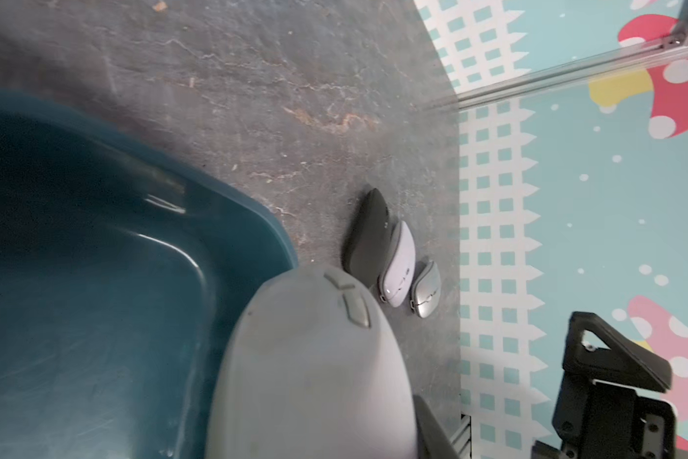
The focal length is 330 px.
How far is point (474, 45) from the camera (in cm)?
71.4
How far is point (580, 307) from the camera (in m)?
0.67
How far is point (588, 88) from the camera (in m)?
0.74
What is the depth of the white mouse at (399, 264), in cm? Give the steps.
Actual size ≈ 9.7 cm
Opposite edges: (388, 303), (410, 232)
Apparent size = √((410 − 388)² + (303 − 232)²) = 74 px
Distance from the camera = focal length × actual size / apparent size = 330 × 9.7 / 74 = 43.3 cm
